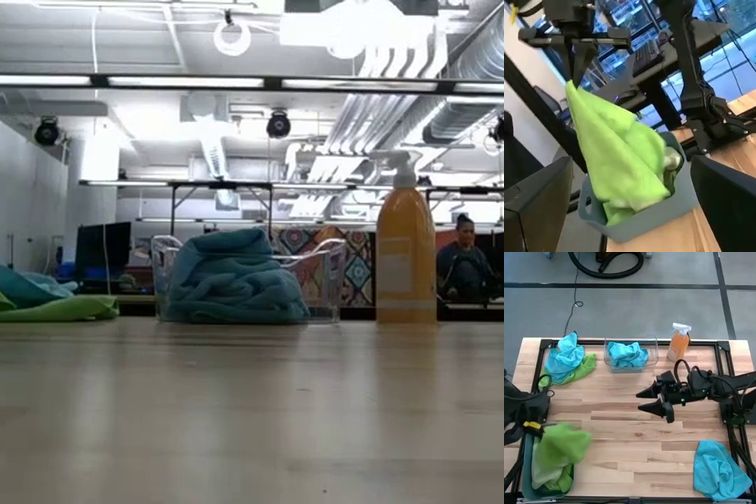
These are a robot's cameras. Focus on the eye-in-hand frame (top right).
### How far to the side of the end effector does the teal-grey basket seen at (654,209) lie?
right by 7.6 cm

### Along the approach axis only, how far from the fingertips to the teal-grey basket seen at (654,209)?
28.5 cm

